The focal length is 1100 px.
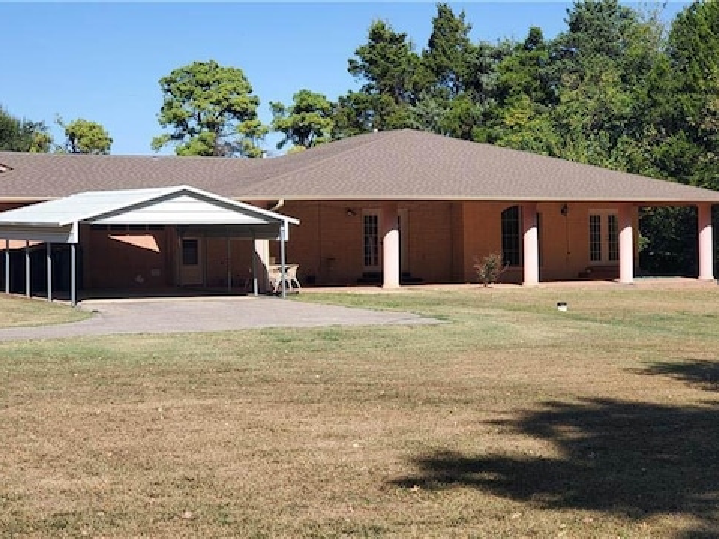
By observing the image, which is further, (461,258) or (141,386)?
(461,258)

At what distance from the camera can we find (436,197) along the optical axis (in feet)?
90.3

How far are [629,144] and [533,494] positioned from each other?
3874cm

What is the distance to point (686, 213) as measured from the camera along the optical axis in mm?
37931

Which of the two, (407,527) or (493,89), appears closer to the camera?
(407,527)

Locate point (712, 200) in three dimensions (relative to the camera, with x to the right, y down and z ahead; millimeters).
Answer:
(10157, -1988, 31442)

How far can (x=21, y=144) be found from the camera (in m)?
65.4

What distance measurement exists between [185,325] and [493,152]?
17.7 metres

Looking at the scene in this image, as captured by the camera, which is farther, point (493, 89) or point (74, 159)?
point (493, 89)

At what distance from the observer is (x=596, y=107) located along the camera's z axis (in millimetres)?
47816

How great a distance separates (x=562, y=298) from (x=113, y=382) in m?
16.5

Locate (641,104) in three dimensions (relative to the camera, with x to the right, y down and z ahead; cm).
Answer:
(1152, -674, 4462)

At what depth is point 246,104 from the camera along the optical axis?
2502 inches

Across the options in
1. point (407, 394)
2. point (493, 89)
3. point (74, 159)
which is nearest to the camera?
point (407, 394)

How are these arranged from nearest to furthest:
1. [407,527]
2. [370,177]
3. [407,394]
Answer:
[407,527]
[407,394]
[370,177]

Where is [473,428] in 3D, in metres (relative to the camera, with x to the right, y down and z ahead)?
(0.95, 1.33, 9.14)

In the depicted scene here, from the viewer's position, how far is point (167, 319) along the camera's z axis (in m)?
19.7

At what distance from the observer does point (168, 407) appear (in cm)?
1027

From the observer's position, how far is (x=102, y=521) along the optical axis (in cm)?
626

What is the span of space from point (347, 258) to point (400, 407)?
21.2 metres

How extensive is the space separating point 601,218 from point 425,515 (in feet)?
95.3

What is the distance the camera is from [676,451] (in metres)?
8.13

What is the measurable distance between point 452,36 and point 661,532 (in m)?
61.4
